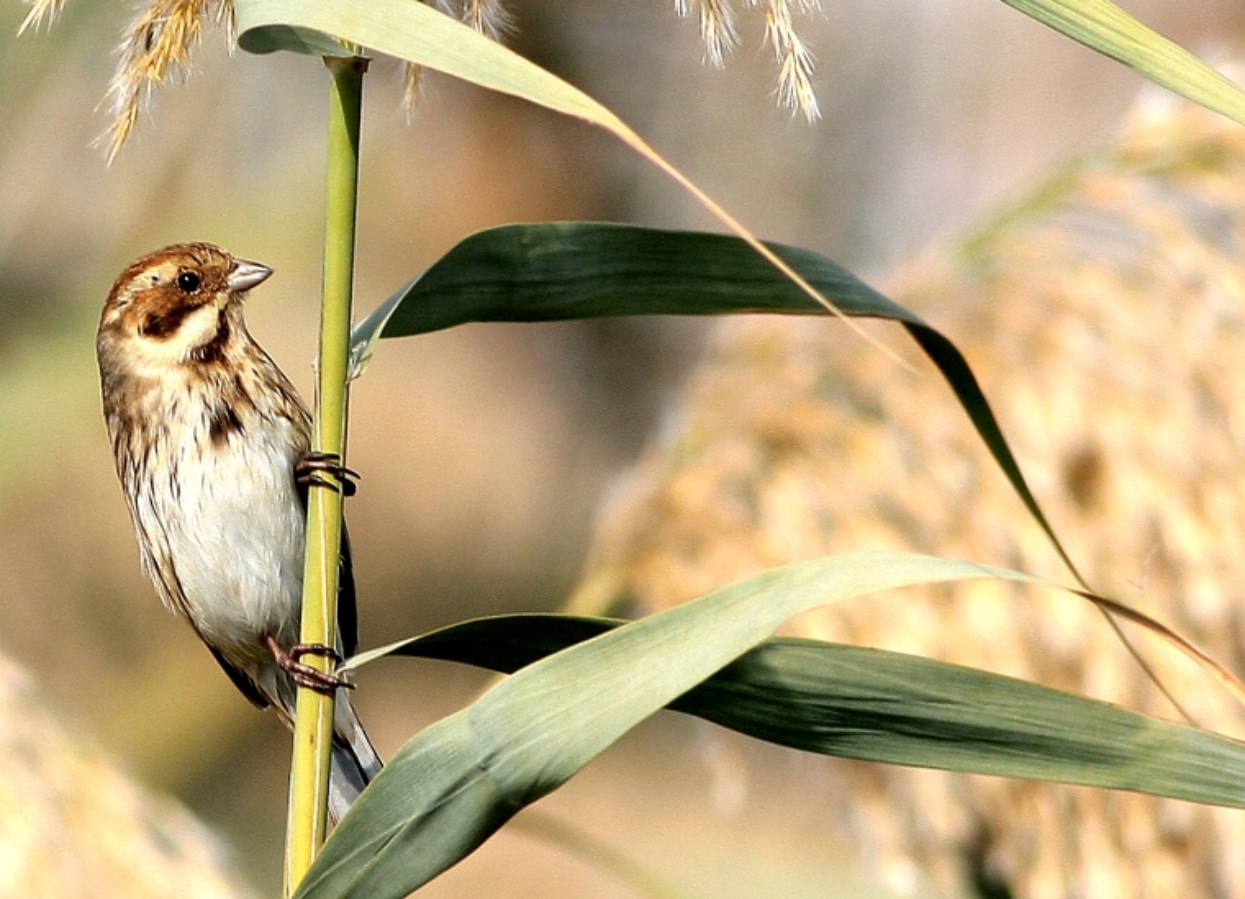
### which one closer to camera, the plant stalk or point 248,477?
plant stalk

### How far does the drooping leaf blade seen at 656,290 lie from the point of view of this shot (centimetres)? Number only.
48.3

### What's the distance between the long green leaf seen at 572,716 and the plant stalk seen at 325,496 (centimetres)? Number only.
9.2

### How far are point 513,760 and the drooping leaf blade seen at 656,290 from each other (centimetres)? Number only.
11.5

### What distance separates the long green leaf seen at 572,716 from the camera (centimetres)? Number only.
42.1

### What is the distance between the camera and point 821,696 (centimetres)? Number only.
43.6

